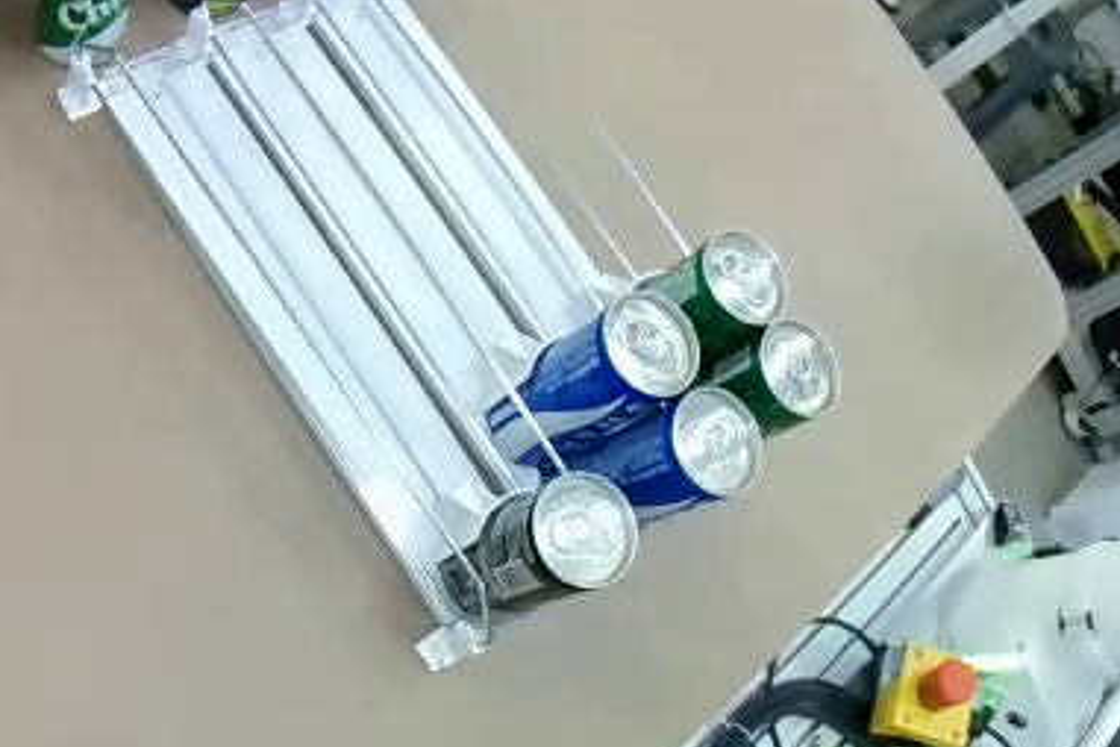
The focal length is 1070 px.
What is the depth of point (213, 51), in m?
0.58
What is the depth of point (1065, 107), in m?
2.60
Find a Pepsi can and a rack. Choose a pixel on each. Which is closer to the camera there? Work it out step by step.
Pepsi can: at (627, 363), depth ≈ 47.1 cm
Rack: at (377, 236), depth ≈ 59.5 cm
Depths: 47.1 < 59.5
Answer: Pepsi can
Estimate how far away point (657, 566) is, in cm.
62.1
